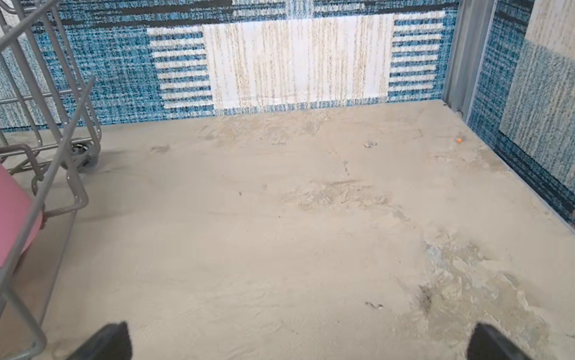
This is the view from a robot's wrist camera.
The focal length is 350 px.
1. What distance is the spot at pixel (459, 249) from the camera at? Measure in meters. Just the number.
0.277
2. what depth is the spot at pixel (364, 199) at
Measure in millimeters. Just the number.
329
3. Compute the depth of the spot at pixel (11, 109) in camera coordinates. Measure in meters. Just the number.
0.480
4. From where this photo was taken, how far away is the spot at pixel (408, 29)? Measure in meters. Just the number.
0.462
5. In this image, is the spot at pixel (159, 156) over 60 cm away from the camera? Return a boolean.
false
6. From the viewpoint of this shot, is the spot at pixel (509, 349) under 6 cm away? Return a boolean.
false
